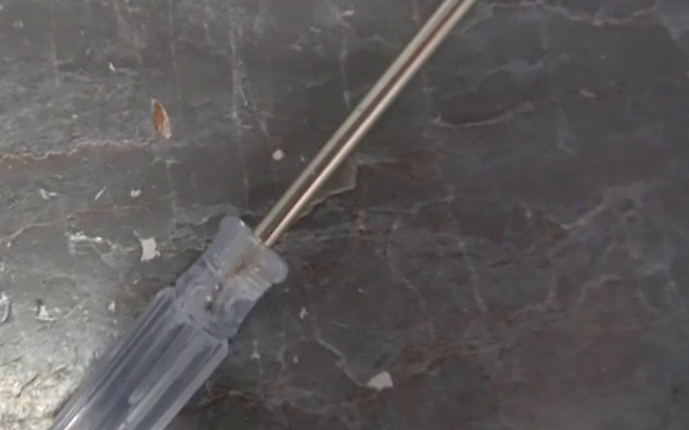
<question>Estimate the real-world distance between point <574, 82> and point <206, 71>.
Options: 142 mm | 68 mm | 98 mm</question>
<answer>68 mm</answer>
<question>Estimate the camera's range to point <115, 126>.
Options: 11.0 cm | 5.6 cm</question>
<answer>11.0 cm</answer>
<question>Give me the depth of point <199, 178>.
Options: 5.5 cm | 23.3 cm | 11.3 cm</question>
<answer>11.3 cm</answer>
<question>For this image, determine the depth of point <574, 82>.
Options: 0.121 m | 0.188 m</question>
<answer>0.121 m</answer>
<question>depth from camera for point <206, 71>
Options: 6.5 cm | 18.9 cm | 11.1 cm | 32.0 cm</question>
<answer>11.1 cm</answer>
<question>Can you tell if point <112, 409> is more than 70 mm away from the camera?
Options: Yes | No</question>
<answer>Yes</answer>
